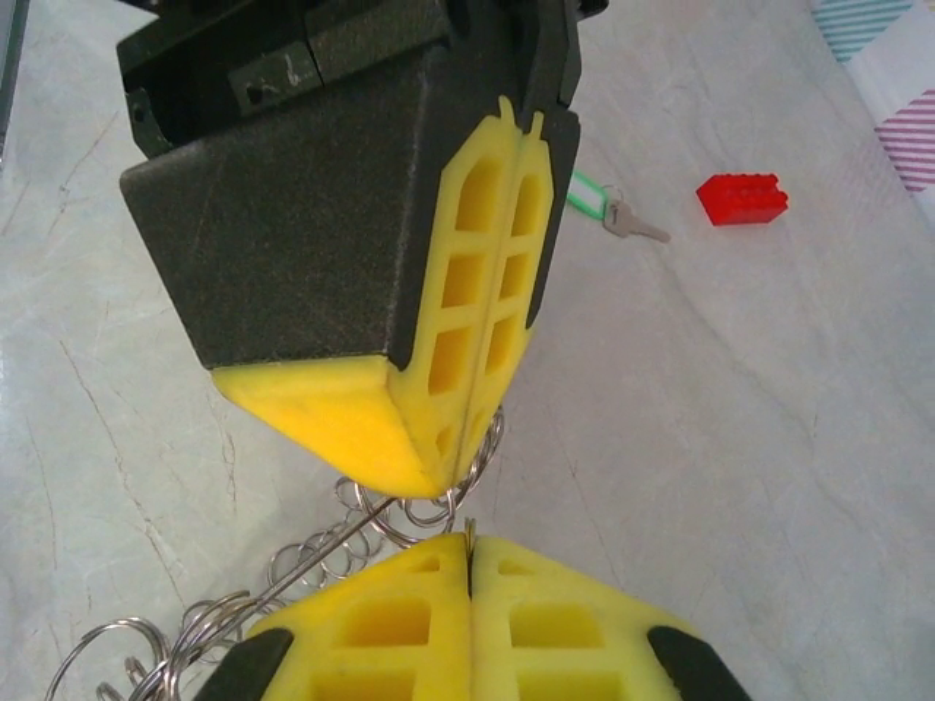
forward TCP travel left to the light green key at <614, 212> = 31 centimetres.
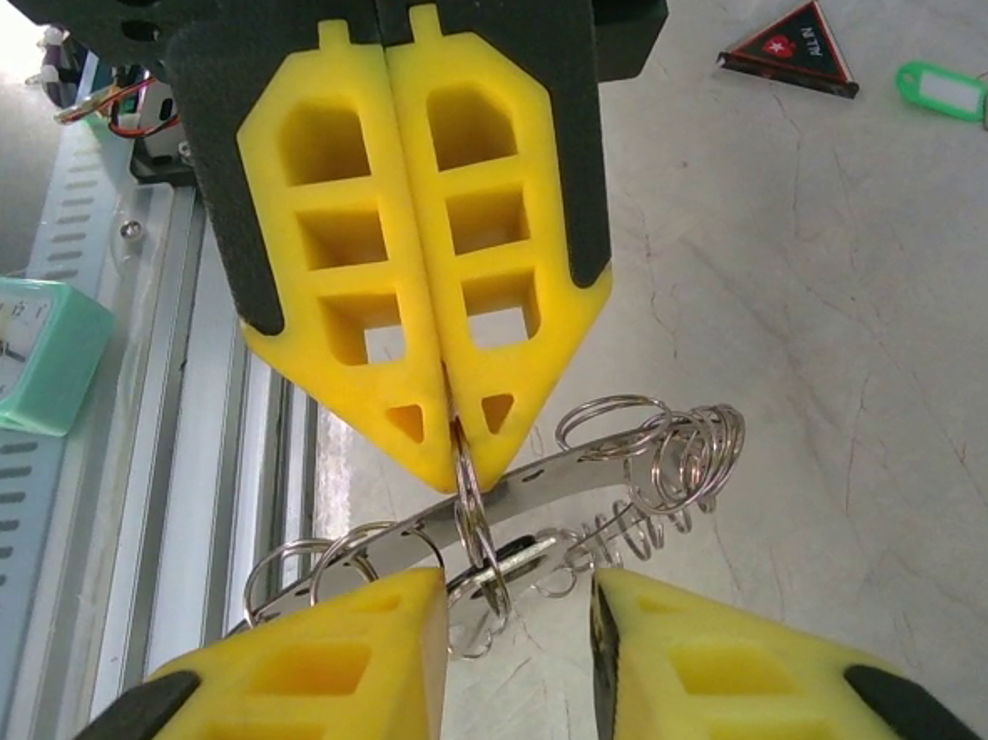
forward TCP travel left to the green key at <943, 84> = 27 centimetres.
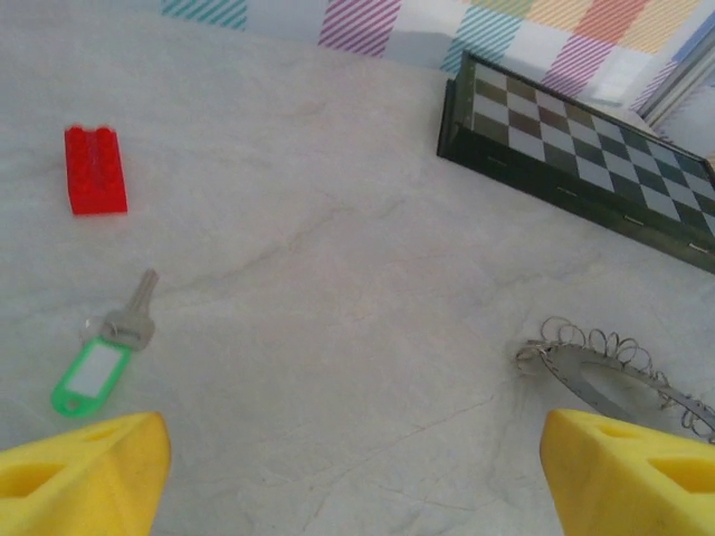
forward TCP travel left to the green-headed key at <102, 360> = 11 centimetres.
